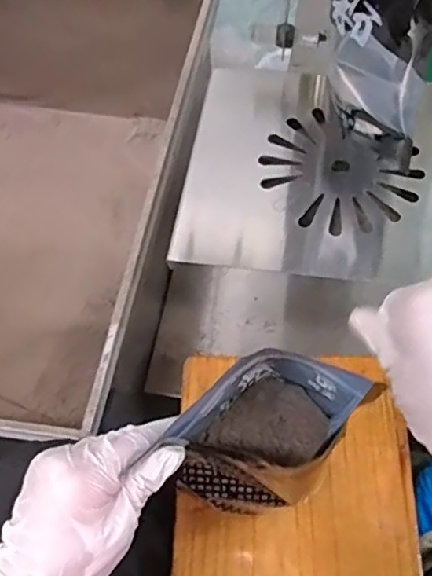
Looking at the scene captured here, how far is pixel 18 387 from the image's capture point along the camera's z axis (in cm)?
99.0

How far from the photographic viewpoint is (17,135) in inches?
50.46

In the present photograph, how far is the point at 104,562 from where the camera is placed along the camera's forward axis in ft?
1.052

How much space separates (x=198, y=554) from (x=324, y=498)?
119 millimetres

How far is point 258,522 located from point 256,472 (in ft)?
0.493

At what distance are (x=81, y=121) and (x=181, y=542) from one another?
0.978 metres

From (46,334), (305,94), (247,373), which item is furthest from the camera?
(46,334)

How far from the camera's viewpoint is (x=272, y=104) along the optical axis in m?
0.736

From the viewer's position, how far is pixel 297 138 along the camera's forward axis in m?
0.732

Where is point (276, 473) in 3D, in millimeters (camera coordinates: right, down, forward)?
(41, 124, 407)

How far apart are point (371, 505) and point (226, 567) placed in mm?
135

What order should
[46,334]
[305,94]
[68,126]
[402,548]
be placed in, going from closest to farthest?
[402,548], [305,94], [46,334], [68,126]

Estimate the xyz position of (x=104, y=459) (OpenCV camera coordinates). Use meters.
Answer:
(-0.059, 0.091, 0.328)

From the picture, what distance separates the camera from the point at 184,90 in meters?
0.891

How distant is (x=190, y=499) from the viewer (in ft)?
1.758

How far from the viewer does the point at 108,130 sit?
1262 mm

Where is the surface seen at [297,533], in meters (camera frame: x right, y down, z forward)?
(0.070, 0.212, 0.521)

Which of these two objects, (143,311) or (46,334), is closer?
(143,311)

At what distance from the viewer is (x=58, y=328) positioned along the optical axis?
1.000 metres

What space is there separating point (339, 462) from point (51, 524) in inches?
12.13

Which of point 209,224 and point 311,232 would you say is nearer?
point 311,232

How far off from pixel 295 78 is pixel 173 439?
50.5 centimetres

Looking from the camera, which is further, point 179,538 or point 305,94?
point 305,94
